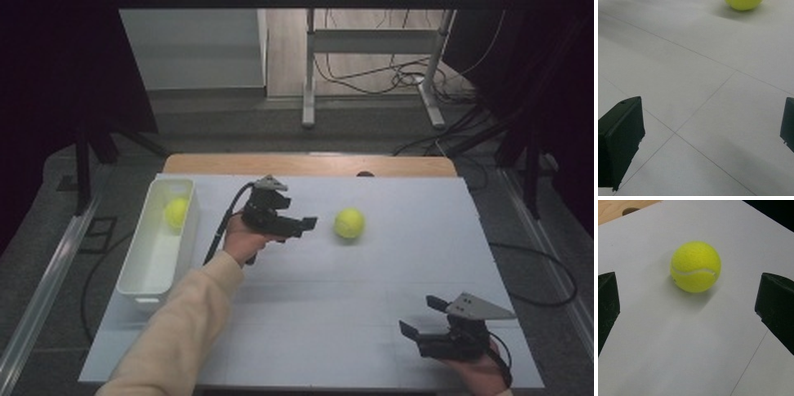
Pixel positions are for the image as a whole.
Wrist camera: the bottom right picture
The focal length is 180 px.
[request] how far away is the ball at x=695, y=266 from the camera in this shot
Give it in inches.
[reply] It's 8 in away.
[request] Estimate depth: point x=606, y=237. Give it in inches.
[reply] Around 10 in.
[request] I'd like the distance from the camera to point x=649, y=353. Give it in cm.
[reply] Looks like 19 cm.
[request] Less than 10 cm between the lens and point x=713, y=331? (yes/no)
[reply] no
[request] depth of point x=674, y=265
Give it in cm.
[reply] Somewhere near 22 cm.
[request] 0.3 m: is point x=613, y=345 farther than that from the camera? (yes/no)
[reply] no
